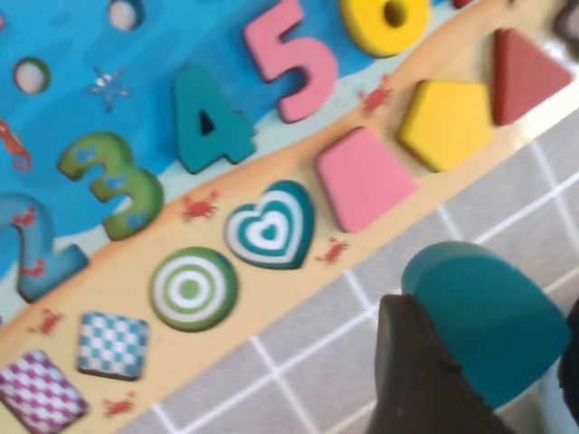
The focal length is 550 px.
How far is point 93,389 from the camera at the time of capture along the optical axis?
221mm

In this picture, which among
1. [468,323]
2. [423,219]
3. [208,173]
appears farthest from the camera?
[423,219]

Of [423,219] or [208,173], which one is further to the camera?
[423,219]

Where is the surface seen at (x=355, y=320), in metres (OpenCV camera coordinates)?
(0.028, 0.042, 0.237)

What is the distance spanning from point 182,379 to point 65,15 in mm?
145

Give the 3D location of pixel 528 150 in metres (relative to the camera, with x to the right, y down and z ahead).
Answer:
(0.100, -0.031, 0.234)

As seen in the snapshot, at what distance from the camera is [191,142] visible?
20.2 centimetres

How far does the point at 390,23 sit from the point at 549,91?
7.1cm

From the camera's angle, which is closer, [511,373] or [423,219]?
[511,373]

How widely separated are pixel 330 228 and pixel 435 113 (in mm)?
61

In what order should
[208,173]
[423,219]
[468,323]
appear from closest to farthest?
[468,323]
[208,173]
[423,219]

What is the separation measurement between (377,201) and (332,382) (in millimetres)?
83

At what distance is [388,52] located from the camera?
0.685ft

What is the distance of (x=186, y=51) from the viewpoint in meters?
0.203

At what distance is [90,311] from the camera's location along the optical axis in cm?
21.5

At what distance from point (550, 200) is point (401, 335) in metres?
0.174

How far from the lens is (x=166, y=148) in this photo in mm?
208

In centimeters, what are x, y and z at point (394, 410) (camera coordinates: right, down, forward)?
(1.4, 2.5, 7.3)

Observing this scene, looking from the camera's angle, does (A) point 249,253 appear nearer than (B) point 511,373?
No

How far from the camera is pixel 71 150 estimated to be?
20.4 cm

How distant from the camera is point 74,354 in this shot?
217 mm

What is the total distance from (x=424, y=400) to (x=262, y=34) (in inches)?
6.17

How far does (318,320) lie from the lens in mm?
234
